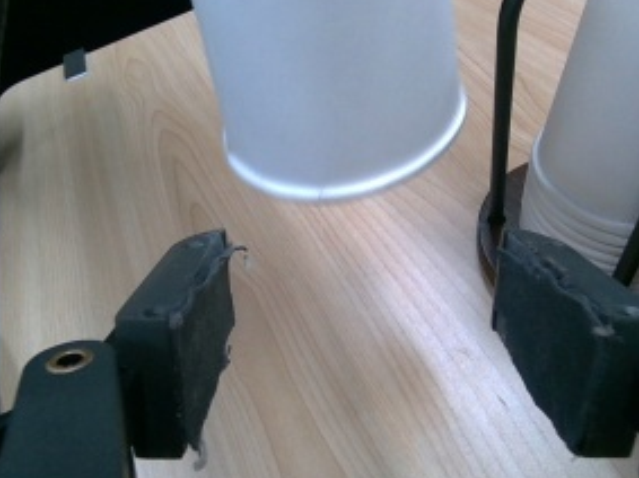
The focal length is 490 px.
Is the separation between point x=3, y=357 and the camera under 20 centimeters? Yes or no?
no
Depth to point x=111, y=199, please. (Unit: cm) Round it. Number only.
32
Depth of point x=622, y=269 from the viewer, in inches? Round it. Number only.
7
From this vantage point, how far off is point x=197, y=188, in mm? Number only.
312
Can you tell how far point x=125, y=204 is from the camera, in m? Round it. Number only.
0.32
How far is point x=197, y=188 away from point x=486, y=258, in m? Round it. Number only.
0.18
